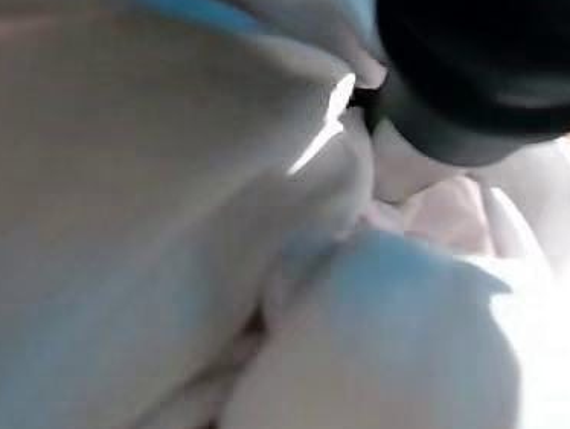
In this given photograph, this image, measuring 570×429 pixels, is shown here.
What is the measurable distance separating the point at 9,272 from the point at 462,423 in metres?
0.073

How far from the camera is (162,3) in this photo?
9.3 cm

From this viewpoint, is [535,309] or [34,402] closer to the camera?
[34,402]

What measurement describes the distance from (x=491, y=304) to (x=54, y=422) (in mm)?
75

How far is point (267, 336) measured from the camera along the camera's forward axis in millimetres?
79

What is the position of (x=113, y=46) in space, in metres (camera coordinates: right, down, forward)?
(-0.033, -0.032, 0.088)

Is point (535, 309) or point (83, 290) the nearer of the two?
point (83, 290)

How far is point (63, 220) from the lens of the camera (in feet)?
0.240

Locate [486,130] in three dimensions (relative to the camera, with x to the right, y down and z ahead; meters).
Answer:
(0.038, -0.016, 0.095)

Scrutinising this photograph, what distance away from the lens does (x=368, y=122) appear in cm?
11.0

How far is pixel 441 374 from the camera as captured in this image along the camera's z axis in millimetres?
79

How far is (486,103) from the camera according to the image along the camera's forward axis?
3.54 inches

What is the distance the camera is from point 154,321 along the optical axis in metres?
0.073

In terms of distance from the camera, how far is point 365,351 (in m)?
0.077

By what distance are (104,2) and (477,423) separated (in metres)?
0.100

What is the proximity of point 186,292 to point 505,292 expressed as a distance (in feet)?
0.196

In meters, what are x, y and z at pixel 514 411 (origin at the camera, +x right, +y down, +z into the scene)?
(0.037, 0.032, 0.081)

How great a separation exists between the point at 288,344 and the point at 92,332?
3.0cm

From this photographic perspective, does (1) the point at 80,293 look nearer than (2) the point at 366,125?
Yes

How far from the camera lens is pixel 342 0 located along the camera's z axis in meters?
0.101
